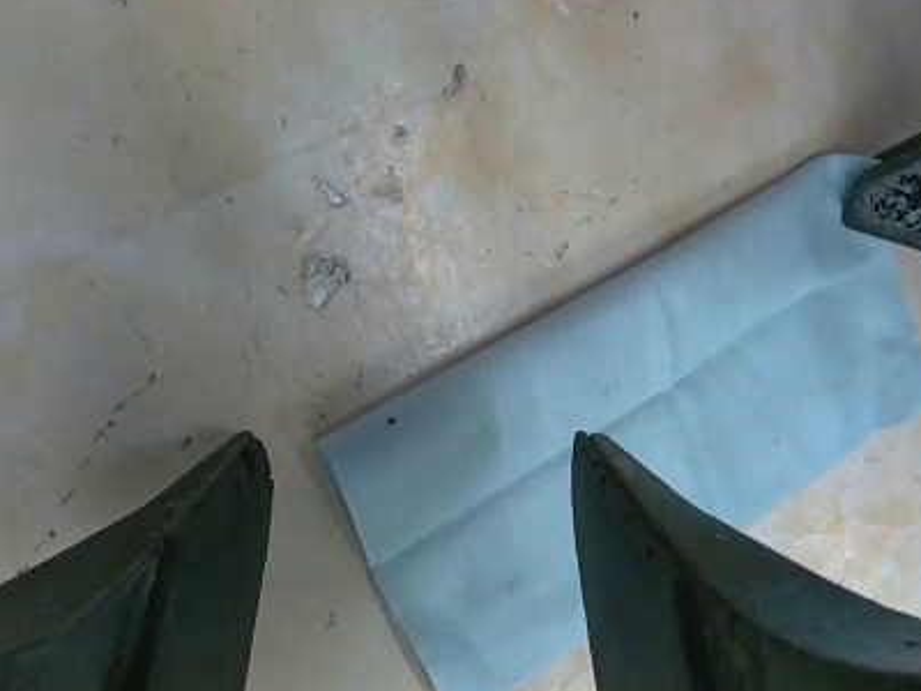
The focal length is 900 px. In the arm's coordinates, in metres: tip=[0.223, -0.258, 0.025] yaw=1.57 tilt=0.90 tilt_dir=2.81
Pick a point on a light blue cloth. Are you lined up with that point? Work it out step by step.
Light blue cloth: at (742, 358)
Going straight down, the gripper lands at: (392, 446)
Error right in the picture ≈ 0.080 m
Error up in the picture ≈ 0.013 m
Picture right, in the arm's axes = (cos(yaw), sin(yaw)) = (cos(1.57), sin(1.57)) = (0.001, 1.000)
Picture up, in the arm's axes = (-sin(yaw), cos(yaw)) = (-1.000, 0.001)
Move = error right * picture right + error up * picture up = 0.080 * (0.001, 1.000) + 0.013 * (-1.000, 0.001) = (-0.013, 0.080) m
Goal = tip + move = (0.223, -0.258) + (-0.013, 0.080) = (0.210, -0.178) m
Distance to move = sqrt((-0.013)^2 + 0.080^2) = 0.081 m
Lined up (within 0.02 m)? 0.081 >= 0.02, so no
